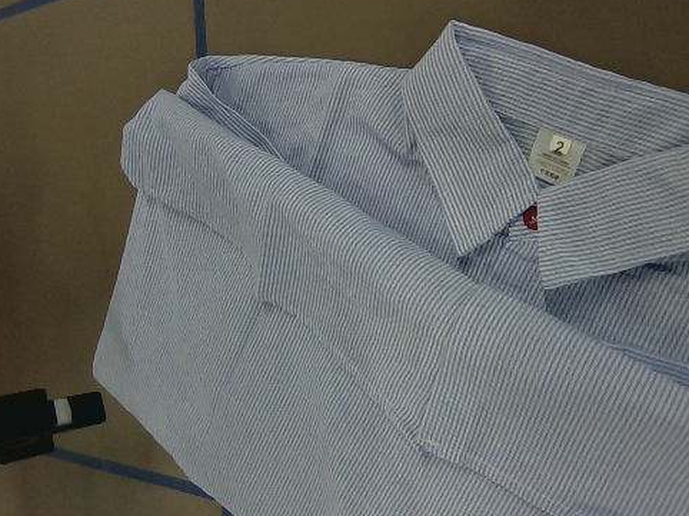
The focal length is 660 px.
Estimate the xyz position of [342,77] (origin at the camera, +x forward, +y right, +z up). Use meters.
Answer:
(0.384, -0.001, 0.106)

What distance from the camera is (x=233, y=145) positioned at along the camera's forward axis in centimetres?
37.1

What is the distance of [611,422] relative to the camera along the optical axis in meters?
0.27

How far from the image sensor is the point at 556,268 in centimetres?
29.7

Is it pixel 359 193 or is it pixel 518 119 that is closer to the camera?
pixel 518 119

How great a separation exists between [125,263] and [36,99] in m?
0.19

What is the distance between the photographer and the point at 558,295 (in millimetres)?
312

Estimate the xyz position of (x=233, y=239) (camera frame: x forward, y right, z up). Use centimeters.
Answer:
(39.8, -6.6, 1.1)

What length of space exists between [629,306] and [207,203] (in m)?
0.24

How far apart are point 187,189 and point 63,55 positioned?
0.23 metres

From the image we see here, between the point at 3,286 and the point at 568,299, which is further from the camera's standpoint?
the point at 3,286

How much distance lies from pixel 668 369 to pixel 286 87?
262 millimetres

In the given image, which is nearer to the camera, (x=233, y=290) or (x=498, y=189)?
(x=498, y=189)

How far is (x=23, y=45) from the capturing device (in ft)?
1.86

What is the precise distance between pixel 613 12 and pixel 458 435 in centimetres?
21.6

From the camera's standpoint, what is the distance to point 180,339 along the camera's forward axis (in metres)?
0.45

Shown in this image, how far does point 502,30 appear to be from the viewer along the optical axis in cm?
33.9

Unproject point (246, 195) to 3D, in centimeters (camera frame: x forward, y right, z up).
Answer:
(36.3, -5.3, 3.5)

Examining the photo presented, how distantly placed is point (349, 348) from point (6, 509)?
0.44 meters

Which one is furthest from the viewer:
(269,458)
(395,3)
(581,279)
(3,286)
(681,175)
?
(3,286)

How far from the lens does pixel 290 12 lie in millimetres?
408

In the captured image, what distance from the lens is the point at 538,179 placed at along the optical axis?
324mm

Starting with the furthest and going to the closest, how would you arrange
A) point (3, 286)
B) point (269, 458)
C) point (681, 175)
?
point (3, 286)
point (269, 458)
point (681, 175)
